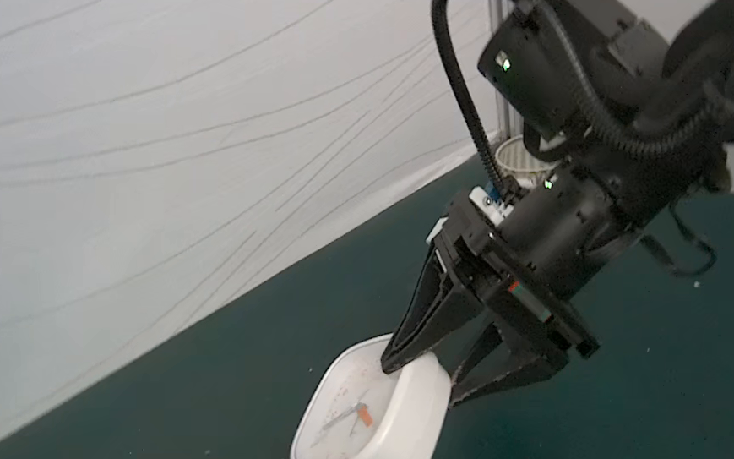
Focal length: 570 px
Seen from the camera, the spot at (x=147, y=67) lies at a depth of 52.4 centimeters.
Seen from the camera, the spot at (x=171, y=402) lies at a depth of 48.2 centimeters.
Seen from the camera, the spot at (x=525, y=370) lies at a depth of 29.9 centimeters.
